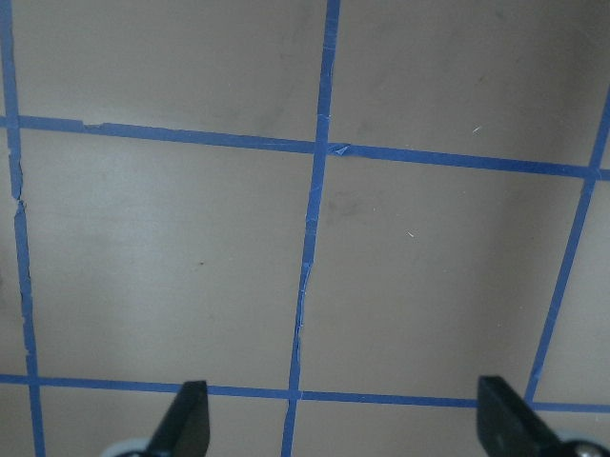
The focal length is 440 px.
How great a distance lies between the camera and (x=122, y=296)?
39.1 centimetres

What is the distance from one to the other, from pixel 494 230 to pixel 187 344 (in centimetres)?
29.5

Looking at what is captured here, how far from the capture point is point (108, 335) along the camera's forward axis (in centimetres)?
40.1

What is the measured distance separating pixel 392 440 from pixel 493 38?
0.38 m

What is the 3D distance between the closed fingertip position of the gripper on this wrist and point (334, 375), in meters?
0.28

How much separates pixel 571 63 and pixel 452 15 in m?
0.11

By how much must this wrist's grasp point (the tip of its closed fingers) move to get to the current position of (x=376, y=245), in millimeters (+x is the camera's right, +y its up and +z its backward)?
(49, 44, -228)

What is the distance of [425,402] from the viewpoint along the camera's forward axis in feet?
1.44

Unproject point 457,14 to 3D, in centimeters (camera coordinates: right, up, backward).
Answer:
(11.5, 16.5, -33.8)

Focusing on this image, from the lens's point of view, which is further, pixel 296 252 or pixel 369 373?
pixel 369 373

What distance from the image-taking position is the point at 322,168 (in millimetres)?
367

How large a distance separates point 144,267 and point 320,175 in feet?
0.56

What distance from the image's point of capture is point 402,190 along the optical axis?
1.233 ft

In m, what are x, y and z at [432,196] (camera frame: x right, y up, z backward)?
(0.107, 0.028, -0.378)

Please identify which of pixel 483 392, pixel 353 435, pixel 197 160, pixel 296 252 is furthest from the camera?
pixel 353 435

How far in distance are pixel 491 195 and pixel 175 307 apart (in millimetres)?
293

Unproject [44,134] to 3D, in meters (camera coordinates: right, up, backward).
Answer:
(-0.207, 0.075, -0.348)

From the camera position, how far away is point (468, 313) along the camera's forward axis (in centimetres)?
41.3

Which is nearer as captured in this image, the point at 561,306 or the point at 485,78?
the point at 485,78

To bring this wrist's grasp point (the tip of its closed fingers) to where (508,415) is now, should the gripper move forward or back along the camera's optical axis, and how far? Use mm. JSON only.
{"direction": "back", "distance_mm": 38}

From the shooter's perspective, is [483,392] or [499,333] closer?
[483,392]

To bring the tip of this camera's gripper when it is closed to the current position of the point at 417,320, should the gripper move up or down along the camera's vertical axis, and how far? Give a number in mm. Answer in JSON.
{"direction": "down", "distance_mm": 27}

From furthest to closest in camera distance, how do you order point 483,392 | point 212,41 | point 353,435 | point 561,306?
point 353,435
point 561,306
point 212,41
point 483,392

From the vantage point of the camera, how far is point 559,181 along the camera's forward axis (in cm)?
38.0

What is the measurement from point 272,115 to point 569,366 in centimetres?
37.4

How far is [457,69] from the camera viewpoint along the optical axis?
350 mm

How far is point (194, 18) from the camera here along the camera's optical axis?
330mm
